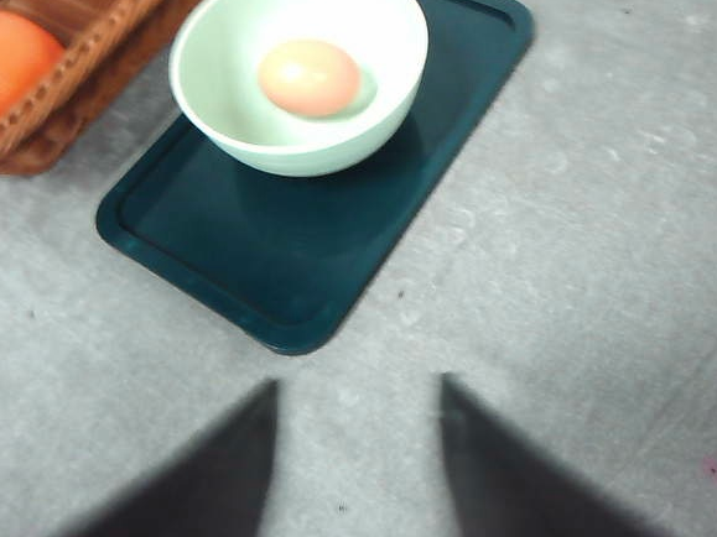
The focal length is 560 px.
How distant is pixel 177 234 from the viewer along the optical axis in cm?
32.2

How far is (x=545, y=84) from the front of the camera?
1.114ft

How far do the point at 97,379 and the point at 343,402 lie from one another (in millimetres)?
131

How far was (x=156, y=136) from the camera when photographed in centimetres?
35.7

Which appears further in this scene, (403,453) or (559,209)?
(559,209)

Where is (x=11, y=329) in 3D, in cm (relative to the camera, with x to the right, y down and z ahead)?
(-19.2, 3.4, 31.2)

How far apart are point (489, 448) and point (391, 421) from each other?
18.5cm

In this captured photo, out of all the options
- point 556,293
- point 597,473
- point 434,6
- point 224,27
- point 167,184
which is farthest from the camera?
point 434,6

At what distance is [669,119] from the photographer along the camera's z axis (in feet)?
1.050

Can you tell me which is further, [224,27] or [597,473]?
[224,27]

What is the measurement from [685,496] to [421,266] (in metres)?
0.157

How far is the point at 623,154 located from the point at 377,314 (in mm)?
166

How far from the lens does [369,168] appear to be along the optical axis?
326 mm

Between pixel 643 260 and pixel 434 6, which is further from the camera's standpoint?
pixel 434 6

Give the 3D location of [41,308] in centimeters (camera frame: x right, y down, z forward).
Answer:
(-17.8, 2.3, 31.6)

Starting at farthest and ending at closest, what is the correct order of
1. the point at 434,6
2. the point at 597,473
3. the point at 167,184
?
the point at 434,6 > the point at 167,184 > the point at 597,473

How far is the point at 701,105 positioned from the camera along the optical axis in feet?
1.054

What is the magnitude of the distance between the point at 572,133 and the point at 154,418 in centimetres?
27.6

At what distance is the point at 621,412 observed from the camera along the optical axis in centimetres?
26.0

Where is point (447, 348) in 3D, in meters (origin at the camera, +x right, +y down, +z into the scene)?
(0.045, 0.040, 0.281)

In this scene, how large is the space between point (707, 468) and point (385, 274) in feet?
0.559

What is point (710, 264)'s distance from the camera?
0.930ft

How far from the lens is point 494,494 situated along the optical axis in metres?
0.087
